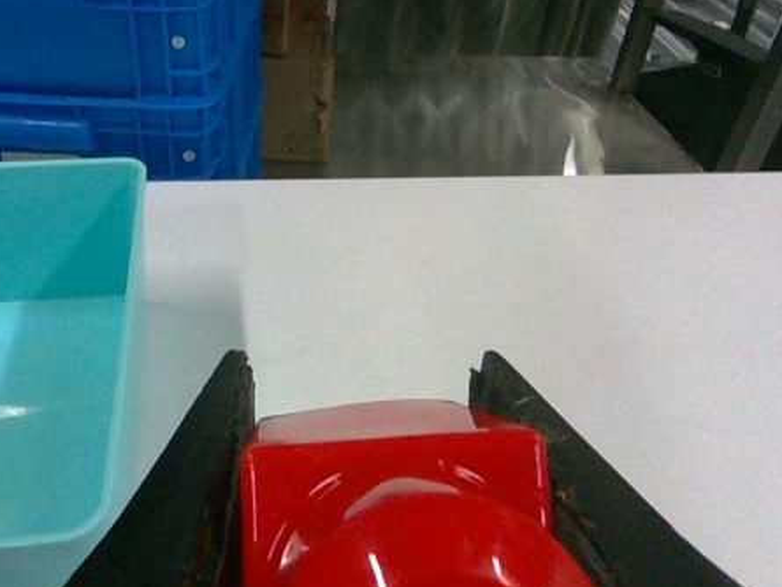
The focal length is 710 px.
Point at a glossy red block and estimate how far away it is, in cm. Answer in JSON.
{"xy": [392, 505], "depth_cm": 6.2}
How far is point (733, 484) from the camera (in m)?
0.371
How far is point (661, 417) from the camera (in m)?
0.405
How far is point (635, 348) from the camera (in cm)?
45.0
